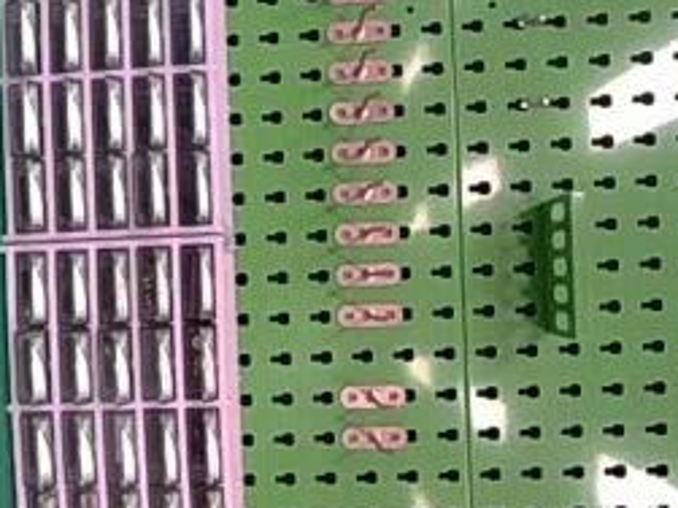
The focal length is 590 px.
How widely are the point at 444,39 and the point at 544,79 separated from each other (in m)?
0.130

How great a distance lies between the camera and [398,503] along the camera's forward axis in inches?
28.06

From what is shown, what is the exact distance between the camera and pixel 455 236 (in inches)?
29.17

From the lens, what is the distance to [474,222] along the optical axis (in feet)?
2.441

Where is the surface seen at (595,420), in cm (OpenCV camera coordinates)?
(30.3, 20.0, 74.0)

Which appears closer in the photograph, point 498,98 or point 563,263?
point 563,263

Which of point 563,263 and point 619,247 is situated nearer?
point 563,263

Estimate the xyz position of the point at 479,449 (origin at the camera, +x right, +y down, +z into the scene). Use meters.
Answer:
(0.166, 0.238, 0.726)

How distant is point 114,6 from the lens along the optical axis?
0.561 m

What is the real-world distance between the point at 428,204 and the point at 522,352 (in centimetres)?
21.7

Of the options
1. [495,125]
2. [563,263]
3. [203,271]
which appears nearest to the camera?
[203,271]

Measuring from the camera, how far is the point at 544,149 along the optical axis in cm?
75.5

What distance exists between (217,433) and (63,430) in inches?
6.13

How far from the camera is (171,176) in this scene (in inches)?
22.10

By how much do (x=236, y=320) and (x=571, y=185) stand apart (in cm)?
43.9

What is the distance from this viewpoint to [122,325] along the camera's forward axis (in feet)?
1.809

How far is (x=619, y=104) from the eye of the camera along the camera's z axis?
0.767m

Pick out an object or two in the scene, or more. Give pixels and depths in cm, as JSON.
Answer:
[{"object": "pegboard", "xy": [619, 385], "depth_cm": 75.2}]
